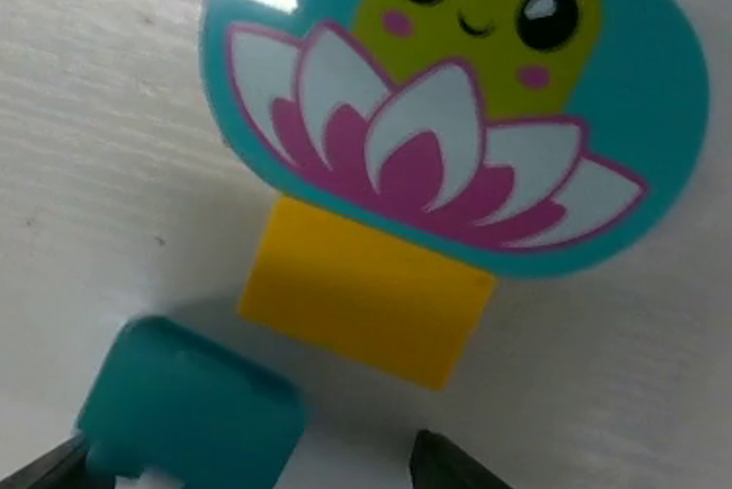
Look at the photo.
Is the yellow block within a radius of 0.1 m around the gripper fingertips? (Y/N)
Y.
